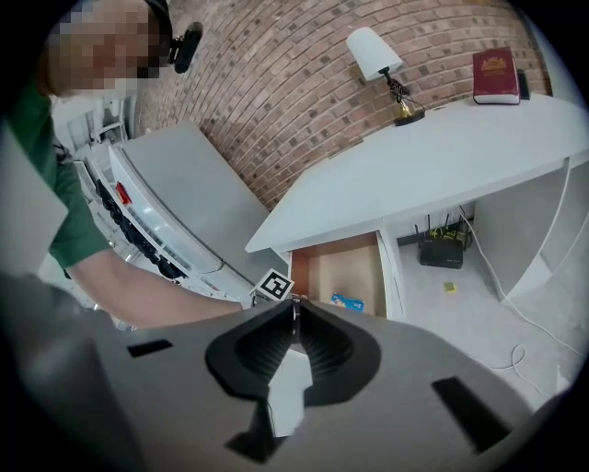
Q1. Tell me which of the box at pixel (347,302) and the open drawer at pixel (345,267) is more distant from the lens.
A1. the open drawer

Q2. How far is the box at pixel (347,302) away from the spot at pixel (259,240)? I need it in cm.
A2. 30.1 centimetres

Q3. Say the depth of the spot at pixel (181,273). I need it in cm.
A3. 88.3 centimetres

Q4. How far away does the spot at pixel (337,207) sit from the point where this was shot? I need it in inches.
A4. 10.1 inches

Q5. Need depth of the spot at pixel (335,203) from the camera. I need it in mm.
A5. 274 millimetres

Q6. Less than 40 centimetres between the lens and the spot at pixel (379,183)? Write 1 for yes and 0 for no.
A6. 1

